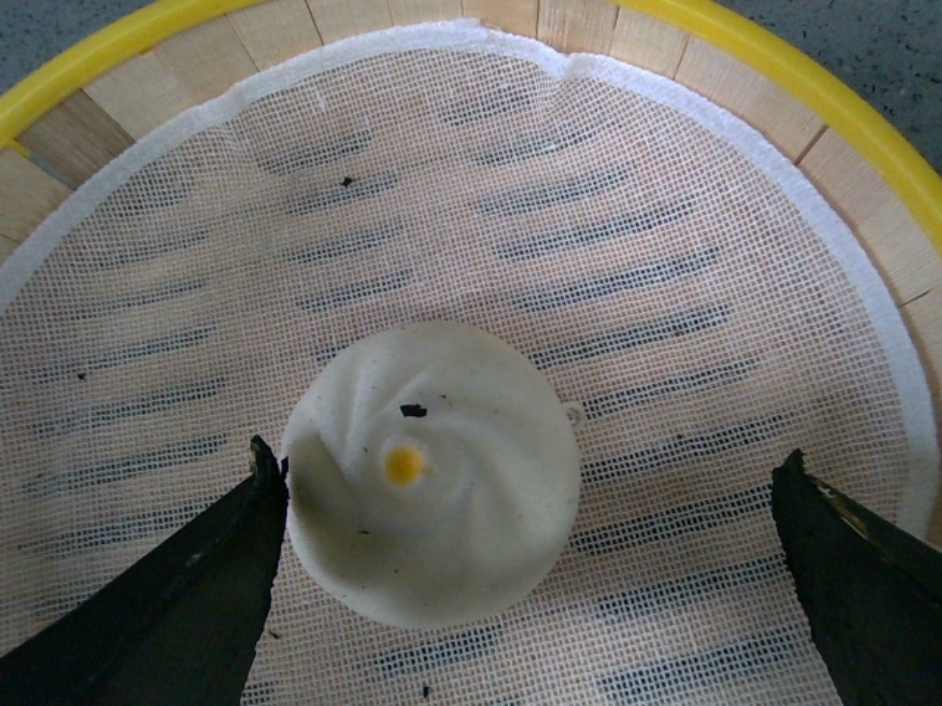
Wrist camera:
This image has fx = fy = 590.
Whether the pleated bun at pixel (426, 469) is to the gripper's right.
a) Yes b) No
=> b)
vertical offset of the pleated bun at pixel (426, 469) from the tool axis in the gripper's frame? Roughly is fine.
=> Up by 10 millimeters
